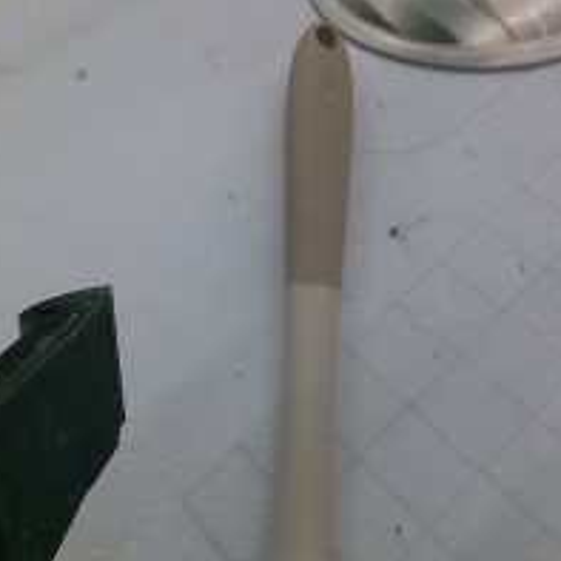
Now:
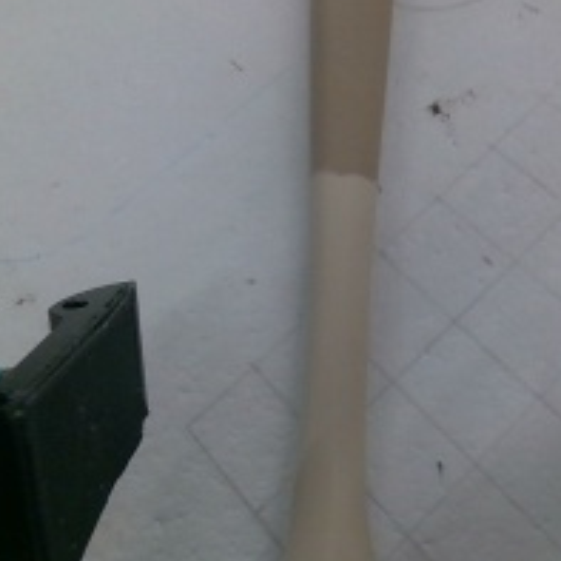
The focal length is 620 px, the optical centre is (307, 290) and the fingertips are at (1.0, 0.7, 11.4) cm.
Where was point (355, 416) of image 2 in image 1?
[325, 487]
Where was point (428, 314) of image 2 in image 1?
[388, 400]
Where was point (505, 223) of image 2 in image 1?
[451, 324]
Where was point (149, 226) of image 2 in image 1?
[153, 327]
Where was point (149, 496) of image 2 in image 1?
out of view
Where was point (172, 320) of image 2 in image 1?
[170, 405]
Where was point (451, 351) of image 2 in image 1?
[406, 432]
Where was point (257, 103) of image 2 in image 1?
[248, 227]
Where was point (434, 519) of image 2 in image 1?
out of view
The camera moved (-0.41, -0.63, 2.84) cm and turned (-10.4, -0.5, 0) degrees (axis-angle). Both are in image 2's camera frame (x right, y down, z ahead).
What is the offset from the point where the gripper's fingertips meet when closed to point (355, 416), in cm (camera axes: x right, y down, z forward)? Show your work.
Match in image 1: (325, 487)
Lens distortion: small
With the camera's turn undone = (325, 487) rotated by (10.4, 0.5, 0) degrees = (330, 369)
Shift in y = 369 - 416 = -47 px
Pixels from centre = 369 - 290 = 79 px
Depth = (focal length * move down - pixels from centre * move ahead) / shift = (620 * (-0.63) - 79 * 2.84) / (-47) = (-390.6 - 224.36) / (-47) = -614.96 / (-47) = 13.1 cm
Right of the camera = (x - centre x) * depth / focal length = (355 - 307) * 13.1 / 620 = 1.0 cm
Down from the camera = (y - centre y) * depth / focal length = (416 - 290) * 13.1 / 620 = 2.7 cm
From the fingertips = (right, down, depth) - fingertips = (1.0, 2.7, 13.1) - (1.0, 0.7, 11.4) = (0.0, 2.0, 1.7) cm
Would closing now pinch that exact spot? no
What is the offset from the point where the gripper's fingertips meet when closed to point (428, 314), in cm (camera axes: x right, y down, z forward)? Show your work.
Match in image 1: (388, 400)
Lens distortion: small
With the camera's turn undone = (388, 400) rotated by (10.4, 0.5, 0) degrees = (392, 286)
Shift in x = 392 - 428 = -36 px
Pixels from centre = 392 - 307 = 85 px
Depth = (focal length * move right - pixels from centre * move ahead) / shift = (620 * (-0.41) - 85 * 2.84) / (-36) = (-254.2 - 241.4) / (-36) = -495.6 / (-36) = 13.8 cm
Right of the camera = (x - centre x) * depth / focal length = (428 - 307) * 13.8 / 620 = 2.7 cm
Down from the camera = (y - centre y) * depth / focal length = (314 - 290) * 13.8 / 620 = 0.5 cm
From the fingertips = (right, down, depth) - fingertips = (2.7, 0.5, 13.8) - (1.0, 0.7, 11.4) = (1.7, -0.2, 2.4) cm
Would closing now pinch that exact spot? no
